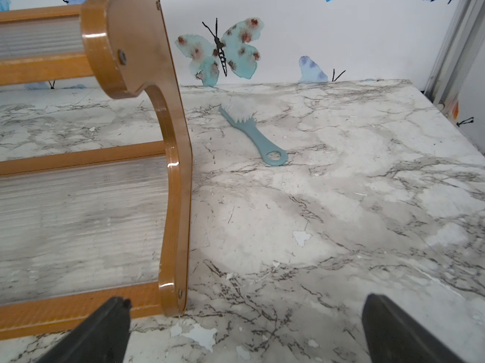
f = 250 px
What's the depth to the brush located at x=251, y=130 (cm)? Answer in a sentence.
Answer: The scene depth at the brush located at x=251, y=130 is 34 centimeters.
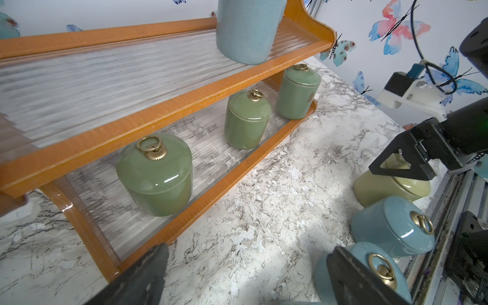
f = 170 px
What's the depth to the blue canister located at x=246, y=32 (cm)? Answer in a sentence.
Answer: The scene depth at the blue canister located at x=246, y=32 is 20 centimeters.
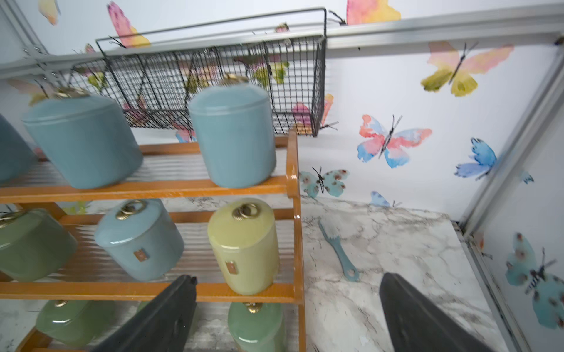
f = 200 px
What's the depth to the small blue brush located at x=335, y=243 (cm)? Answer in a sentence.
Answer: The scene depth at the small blue brush located at x=335, y=243 is 47 centimeters.
